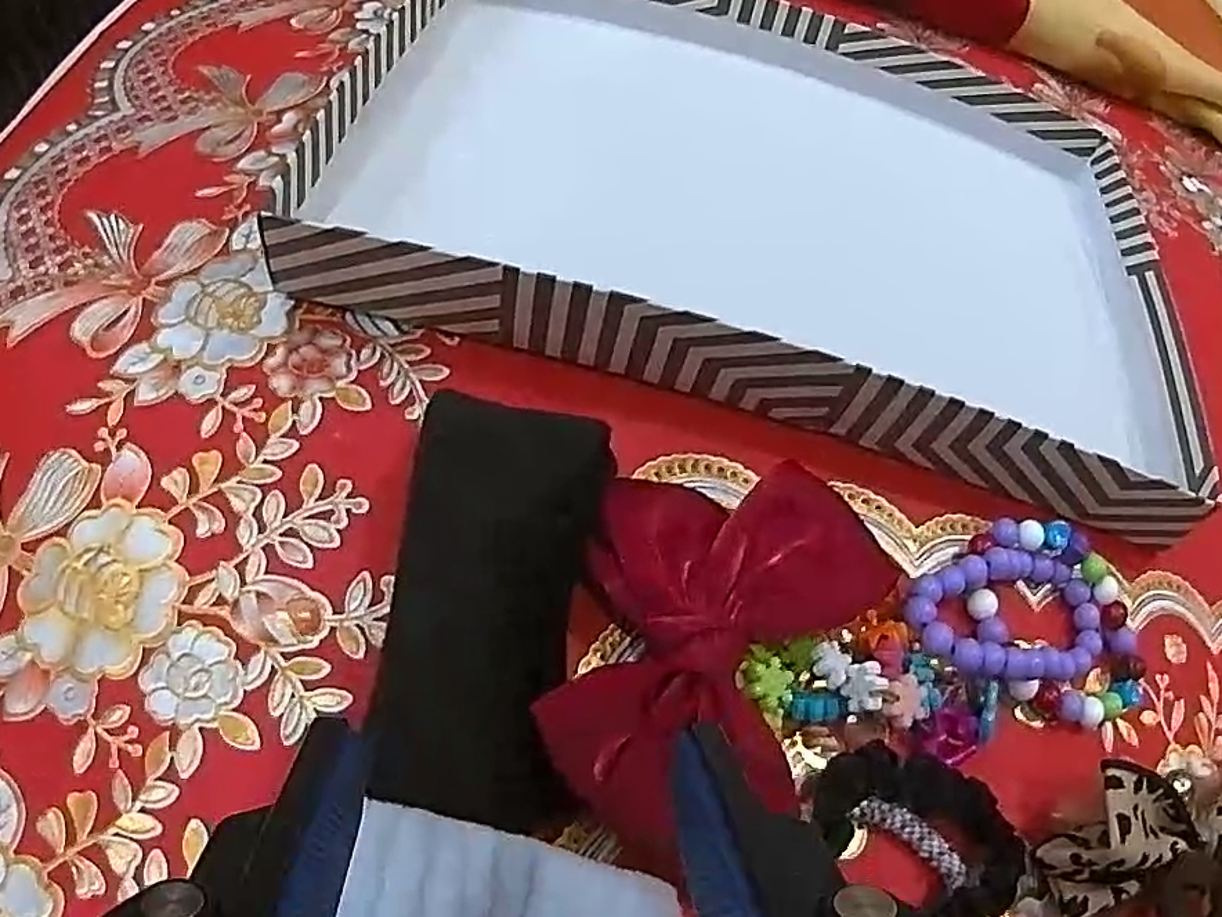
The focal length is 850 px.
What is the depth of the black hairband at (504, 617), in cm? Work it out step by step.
Real span ≈ 4.0 cm
Edge pixels: (392, 596), (567, 629)
Span in the image = √((567 − 392)² + (629 − 596)²) = 178 px
Depth = focal length × real span ÷ span in the image = 850 × 4.0 ÷ 178 = 19.1 cm
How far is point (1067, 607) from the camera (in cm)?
23.3
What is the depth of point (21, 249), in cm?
27.5
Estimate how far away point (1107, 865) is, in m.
0.176
